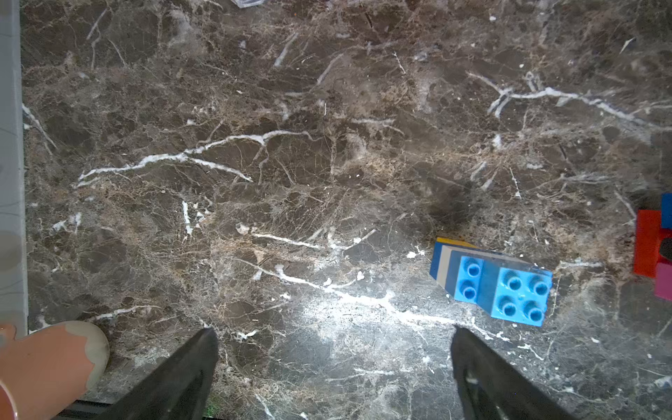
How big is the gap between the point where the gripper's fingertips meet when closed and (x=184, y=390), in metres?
0.052

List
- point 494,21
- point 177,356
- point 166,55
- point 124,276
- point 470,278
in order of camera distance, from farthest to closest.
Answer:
point 124,276
point 166,55
point 494,21
point 470,278
point 177,356

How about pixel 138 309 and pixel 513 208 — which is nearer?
pixel 513 208

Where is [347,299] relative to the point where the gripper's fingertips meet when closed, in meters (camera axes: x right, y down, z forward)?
(0.016, 0.048, 0.184)

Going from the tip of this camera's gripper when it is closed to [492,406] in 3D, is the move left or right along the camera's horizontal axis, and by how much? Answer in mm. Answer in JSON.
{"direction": "right", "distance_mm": 52}

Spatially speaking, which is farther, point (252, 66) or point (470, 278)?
point (252, 66)

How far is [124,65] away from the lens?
285 millimetres

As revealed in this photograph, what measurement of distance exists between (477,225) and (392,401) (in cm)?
21.9

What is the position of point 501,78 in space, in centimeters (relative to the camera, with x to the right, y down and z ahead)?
(18.0, -13.3, 25.2)

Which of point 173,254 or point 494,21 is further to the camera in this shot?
point 173,254

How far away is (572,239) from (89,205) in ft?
1.881

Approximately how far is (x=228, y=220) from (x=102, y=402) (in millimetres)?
296

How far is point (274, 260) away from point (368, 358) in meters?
0.157

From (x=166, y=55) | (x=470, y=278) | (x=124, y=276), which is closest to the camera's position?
(x=470, y=278)

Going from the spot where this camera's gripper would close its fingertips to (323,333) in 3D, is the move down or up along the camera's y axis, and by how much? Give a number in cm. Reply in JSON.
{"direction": "down", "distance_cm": 8.8}

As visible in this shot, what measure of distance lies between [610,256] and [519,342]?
0.425 ft

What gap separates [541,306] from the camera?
0.151m

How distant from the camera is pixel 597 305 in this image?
0.846 feet

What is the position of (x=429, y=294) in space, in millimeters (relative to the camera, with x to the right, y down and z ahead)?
(111, 91, 271)

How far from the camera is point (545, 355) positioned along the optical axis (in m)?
0.266

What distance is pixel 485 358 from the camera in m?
0.076

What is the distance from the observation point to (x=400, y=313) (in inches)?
10.84

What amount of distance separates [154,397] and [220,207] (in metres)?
0.244

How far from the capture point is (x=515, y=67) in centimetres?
25.1

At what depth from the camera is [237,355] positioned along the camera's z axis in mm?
295

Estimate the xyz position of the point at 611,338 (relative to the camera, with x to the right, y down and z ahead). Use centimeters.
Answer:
(30.7, 13.2, 25.9)

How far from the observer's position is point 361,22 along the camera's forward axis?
26.1 centimetres
